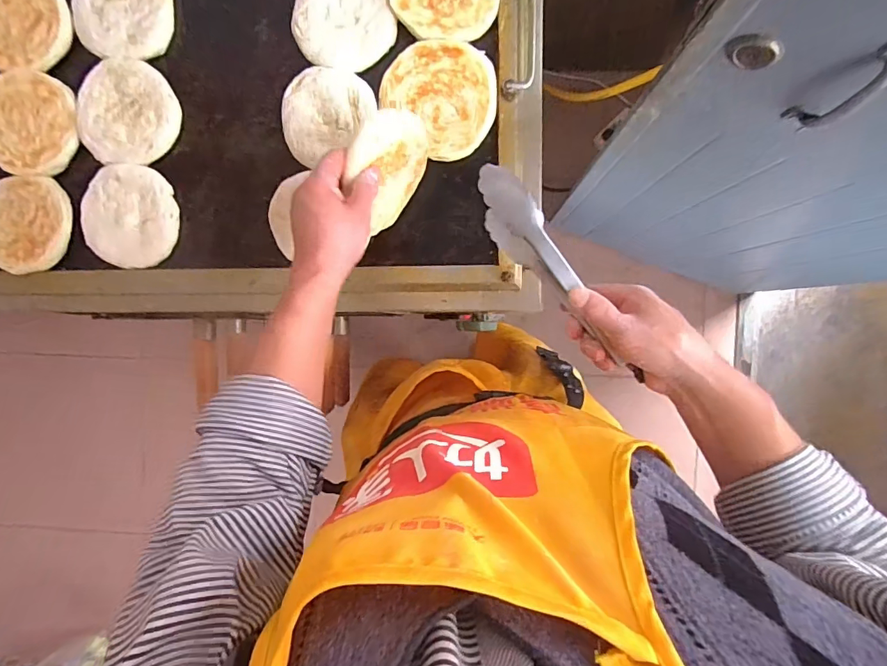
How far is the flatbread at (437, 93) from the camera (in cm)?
54.9
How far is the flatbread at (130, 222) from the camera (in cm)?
59.0
